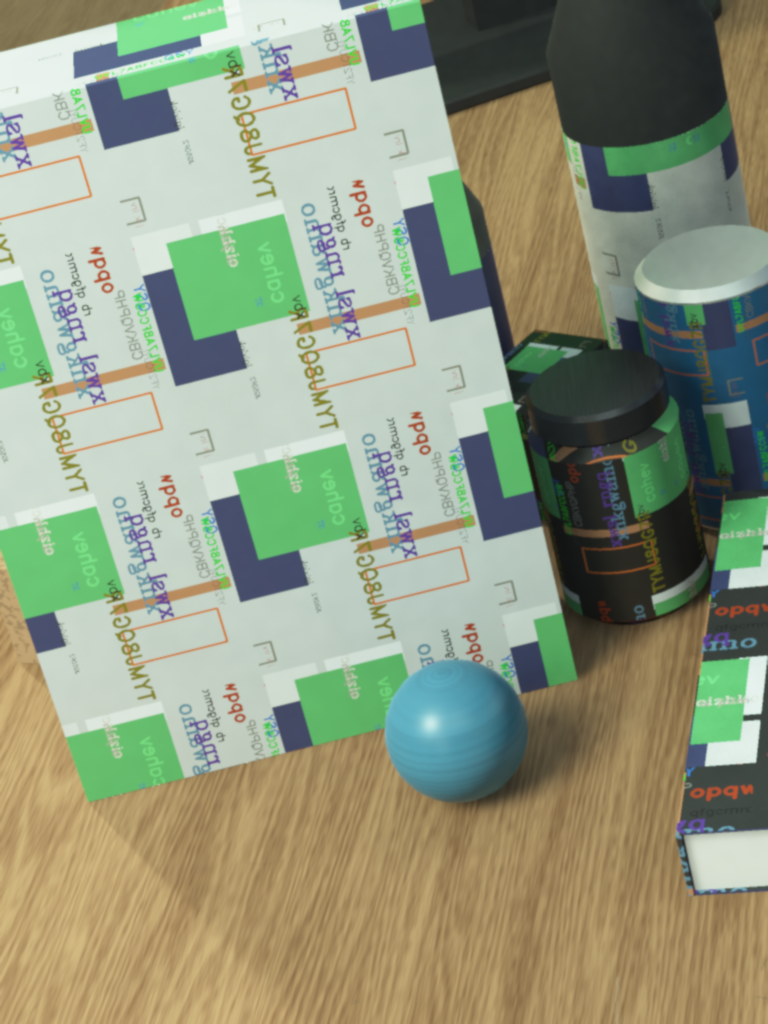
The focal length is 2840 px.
How much distance lies between the jar located at column 616, row 486 and the ball located at column 456, row 731, point to point?

I'd say 14 cm.

How much distance lies between the surface at column 301, row 709 and the surface at column 257, row 685, point to point?

I'd say 2 cm.

How much distance lies between the surface at column 375, row 606 and the surface at column 508, row 345, point to point?

I'd say 22 cm.

How much distance lies between the surface at column 489, row 681 and the surface at column 332, row 662, point to point?

I'd say 9 cm.

what depth is the jar located at column 616, row 486 at

Maybe 116 cm.

Which is closer to the camera if you compare the surface at column 489, row 681 and the surface at column 590, row 324?

That would be the surface at column 489, row 681.

